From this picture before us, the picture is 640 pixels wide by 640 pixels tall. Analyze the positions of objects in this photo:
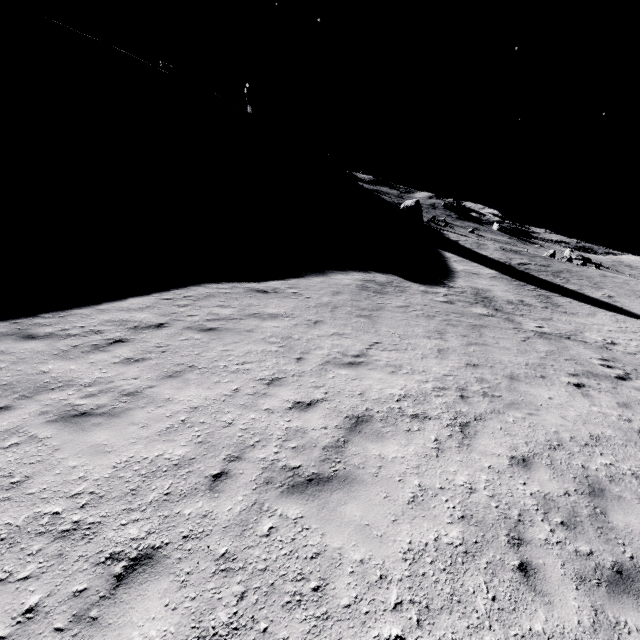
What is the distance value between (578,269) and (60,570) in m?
49.7

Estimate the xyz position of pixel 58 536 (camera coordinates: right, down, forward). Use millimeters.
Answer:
(-3020, 2500, 3695)

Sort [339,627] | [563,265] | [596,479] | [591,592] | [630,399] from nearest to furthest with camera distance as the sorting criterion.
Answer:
[339,627]
[591,592]
[596,479]
[630,399]
[563,265]

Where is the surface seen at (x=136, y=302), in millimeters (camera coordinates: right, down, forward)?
(-5905, -563, 10297)

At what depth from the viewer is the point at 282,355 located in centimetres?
859

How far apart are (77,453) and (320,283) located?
39.9 feet

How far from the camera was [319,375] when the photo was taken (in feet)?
25.7

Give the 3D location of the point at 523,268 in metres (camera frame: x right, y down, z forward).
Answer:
(21.92, -5.55, 34.47)

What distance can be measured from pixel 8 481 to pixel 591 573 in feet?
25.1

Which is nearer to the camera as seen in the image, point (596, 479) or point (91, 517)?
point (91, 517)

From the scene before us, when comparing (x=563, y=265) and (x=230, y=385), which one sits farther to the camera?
(x=563, y=265)

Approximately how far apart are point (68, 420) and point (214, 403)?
2.36 meters

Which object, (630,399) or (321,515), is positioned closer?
(321,515)

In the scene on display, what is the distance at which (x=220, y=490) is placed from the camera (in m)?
4.51

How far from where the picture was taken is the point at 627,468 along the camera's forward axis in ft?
20.4

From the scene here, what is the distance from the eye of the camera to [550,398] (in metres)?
8.56

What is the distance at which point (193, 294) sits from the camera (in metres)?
11.6

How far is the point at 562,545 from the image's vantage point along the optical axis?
4.36 meters

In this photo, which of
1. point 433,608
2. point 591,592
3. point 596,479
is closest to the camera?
point 433,608

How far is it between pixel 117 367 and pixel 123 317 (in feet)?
8.92

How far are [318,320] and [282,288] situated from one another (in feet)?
11.2

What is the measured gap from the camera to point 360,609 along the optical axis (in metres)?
3.35

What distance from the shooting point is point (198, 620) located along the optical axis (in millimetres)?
3117
